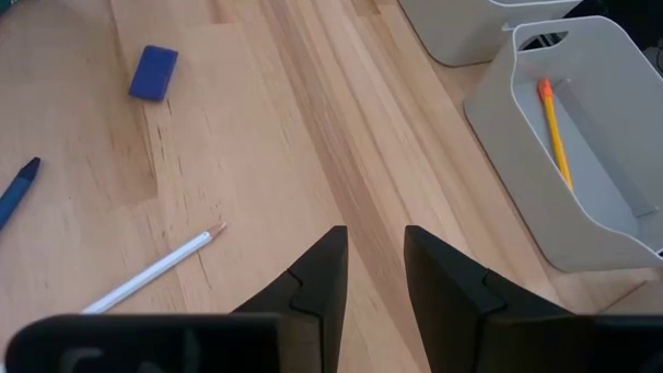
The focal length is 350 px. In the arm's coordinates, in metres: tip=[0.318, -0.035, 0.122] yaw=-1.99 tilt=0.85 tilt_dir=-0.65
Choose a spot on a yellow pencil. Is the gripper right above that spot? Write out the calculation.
Yellow pencil: pixel (543, 88)
Where the gripper would land: (311, 298)
Error right in the picture ≈ 0.225 m
Error up in the picture ≈ 0.210 m
Picture right, in the arm's axes = (cos(yaw), sin(yaw)) = (cos(-1.99), sin(-1.99)) = (-0.407, -0.913)
Picture up, in the arm's axes = (-sin(yaw), cos(yaw)) = (0.913, -0.407)
Move = error right × picture right + error up × picture up = 0.225 × (-0.407, -0.913) + 0.210 × (0.913, -0.407) = (0.100, -0.291) m
New position = tip + move = (0.318, -0.035) + (0.100, -0.291) = (0.418, -0.326) m
Length of the move = √(0.100² + (-0.291)²) = 0.308 m
Lined up (within 0.02 m)? 0.308 ≥ 0.02, so no
